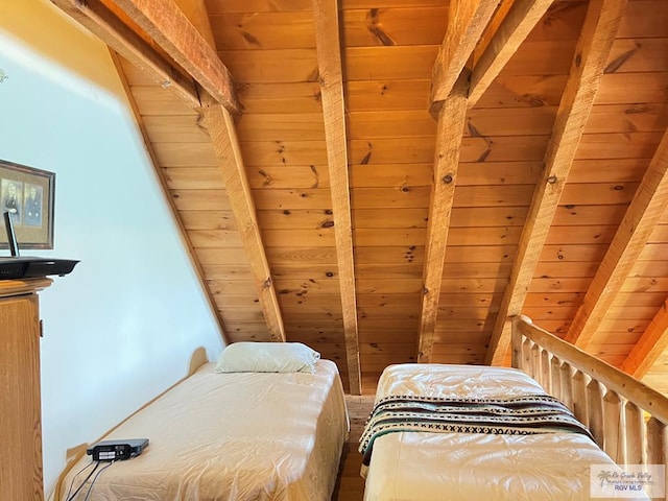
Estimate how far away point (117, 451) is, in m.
1.603
